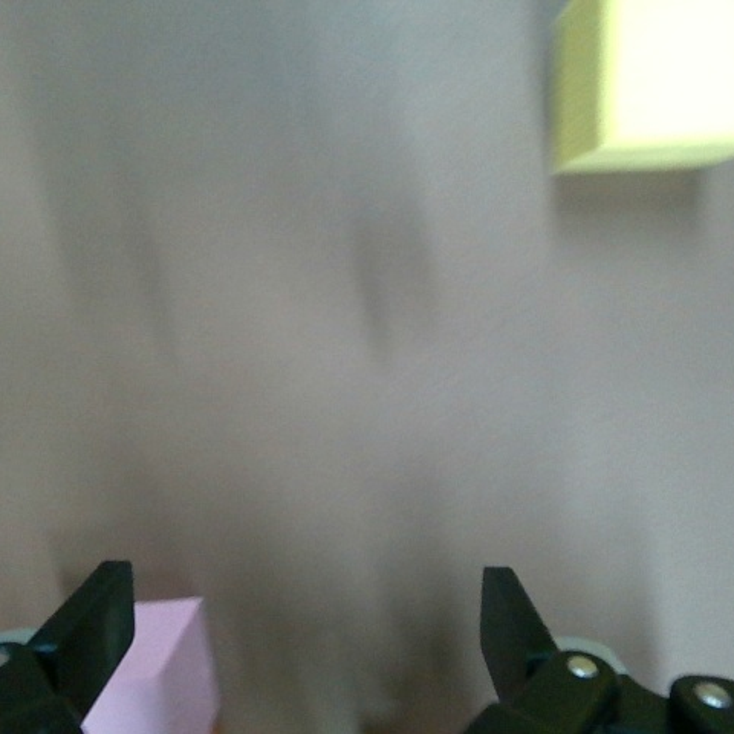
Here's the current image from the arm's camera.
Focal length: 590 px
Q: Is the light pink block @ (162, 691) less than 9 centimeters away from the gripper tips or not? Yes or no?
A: No.
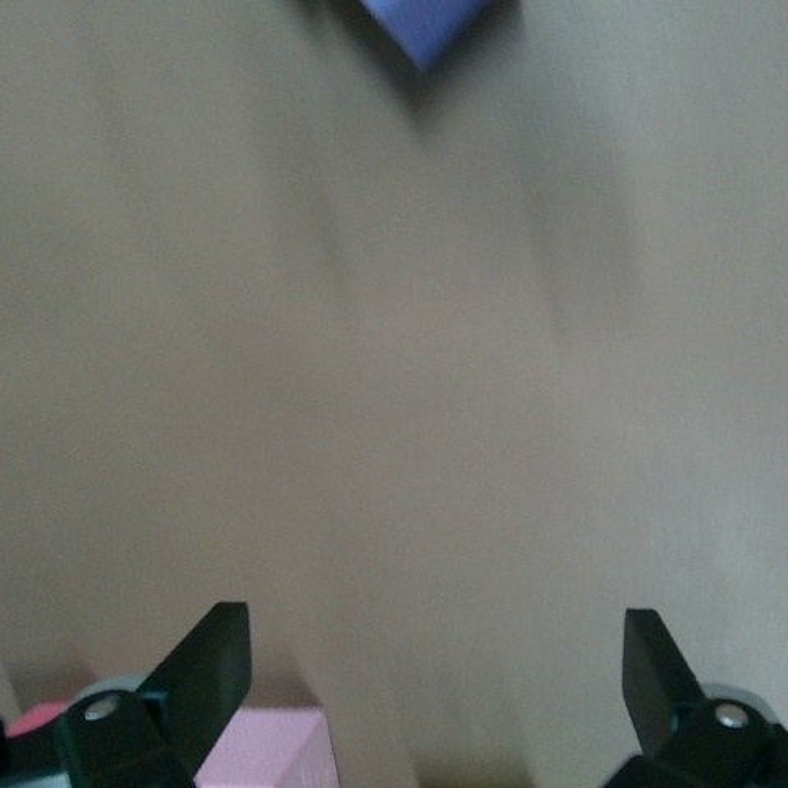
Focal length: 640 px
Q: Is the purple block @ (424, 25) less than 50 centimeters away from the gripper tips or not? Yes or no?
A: Yes.
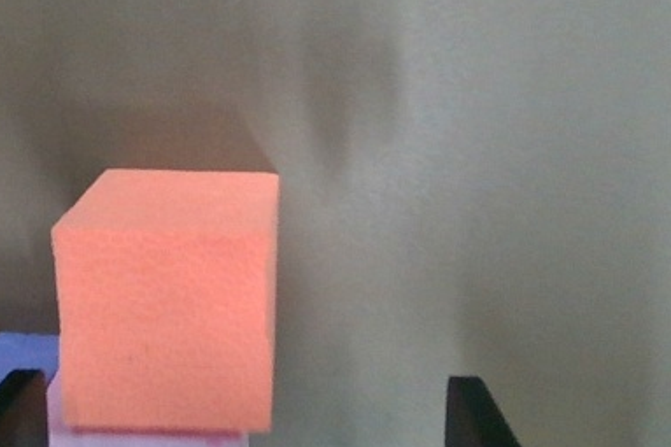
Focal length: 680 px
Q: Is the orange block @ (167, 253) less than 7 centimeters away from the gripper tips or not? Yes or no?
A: Yes.
